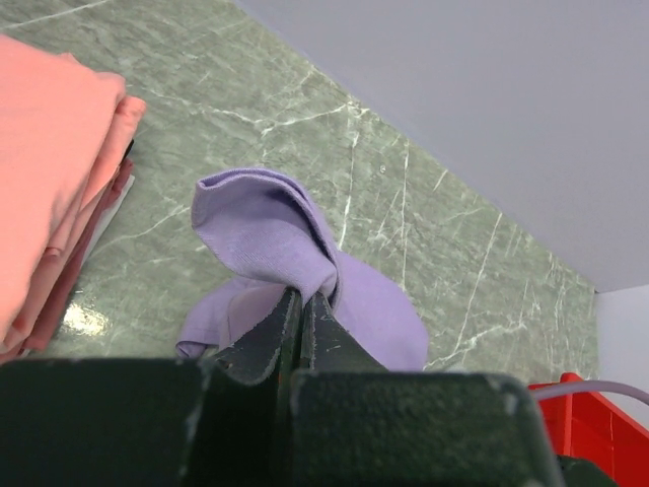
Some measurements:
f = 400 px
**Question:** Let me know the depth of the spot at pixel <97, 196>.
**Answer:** The depth is 0.296m.

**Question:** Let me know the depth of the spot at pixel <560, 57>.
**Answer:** The depth is 0.474m.

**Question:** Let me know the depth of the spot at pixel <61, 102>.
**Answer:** The depth is 0.281m.

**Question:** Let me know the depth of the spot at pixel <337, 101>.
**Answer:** The depth is 0.583m.

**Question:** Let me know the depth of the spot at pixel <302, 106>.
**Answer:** The depth is 0.544m.

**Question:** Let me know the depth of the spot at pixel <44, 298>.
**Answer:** The depth is 0.253m.

